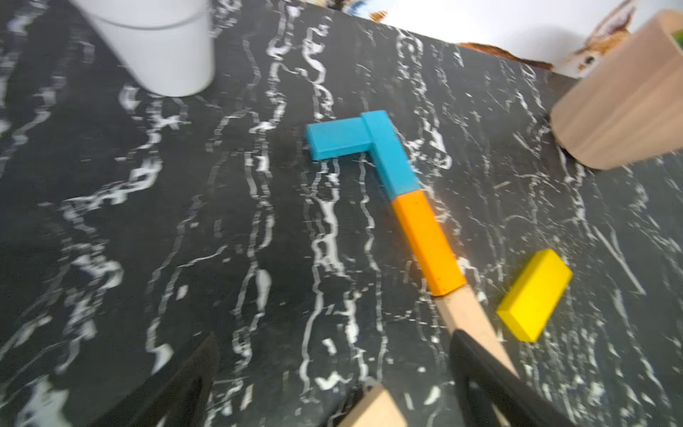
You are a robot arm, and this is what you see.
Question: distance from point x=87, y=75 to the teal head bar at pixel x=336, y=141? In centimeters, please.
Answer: 22.3 cm

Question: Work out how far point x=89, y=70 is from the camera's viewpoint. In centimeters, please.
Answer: 21.0 cm

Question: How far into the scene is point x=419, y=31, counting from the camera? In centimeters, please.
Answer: 36.8 cm

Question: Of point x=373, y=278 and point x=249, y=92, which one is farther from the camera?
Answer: point x=249, y=92

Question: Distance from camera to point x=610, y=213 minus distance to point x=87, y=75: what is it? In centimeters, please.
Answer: 9.4 cm

